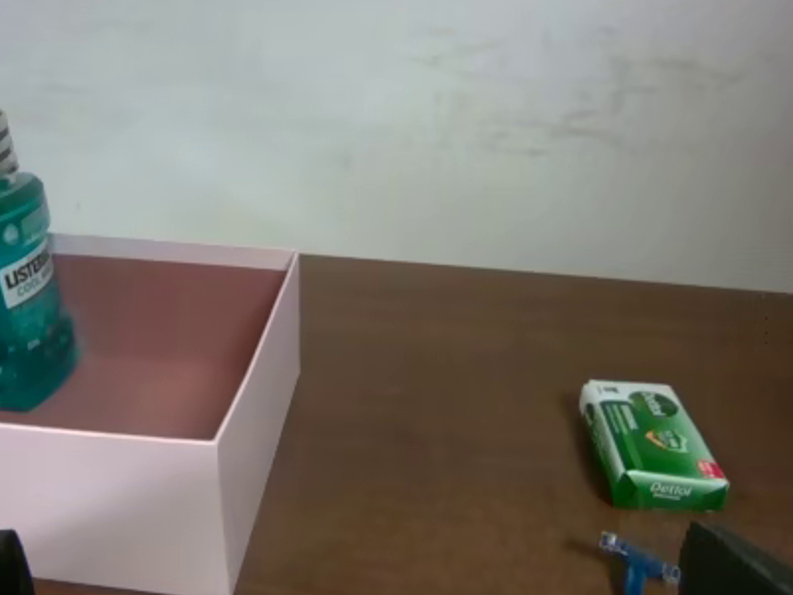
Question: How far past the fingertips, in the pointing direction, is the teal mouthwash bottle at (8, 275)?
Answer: 0.260m

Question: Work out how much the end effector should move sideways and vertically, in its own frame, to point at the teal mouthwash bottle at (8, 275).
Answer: 0.184m left, then 0.048m down

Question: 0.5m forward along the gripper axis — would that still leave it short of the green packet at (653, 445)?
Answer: No

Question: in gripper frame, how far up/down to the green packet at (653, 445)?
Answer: 0.132m down

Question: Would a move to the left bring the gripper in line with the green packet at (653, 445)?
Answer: No

